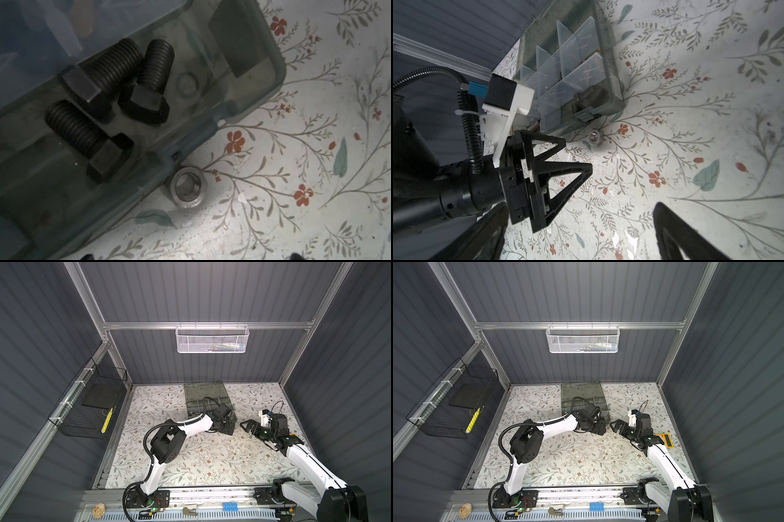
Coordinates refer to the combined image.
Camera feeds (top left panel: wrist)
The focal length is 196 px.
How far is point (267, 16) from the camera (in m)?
0.146
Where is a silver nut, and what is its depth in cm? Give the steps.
Position in the image: (188, 187)
Edges: (170, 193), (205, 180)
Span in the image = sqrt((205 - 170)**2 + (193 - 180)**2) = 37 px
Actual span ~ 2.4 cm
Distance from the camera = focal length * actual span / span in the image = 196 * 2.4 / 37 = 12.7 cm
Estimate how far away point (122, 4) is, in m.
0.082
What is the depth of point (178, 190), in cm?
13.0
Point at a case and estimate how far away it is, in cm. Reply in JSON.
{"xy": [278, 70], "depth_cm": 9.3}
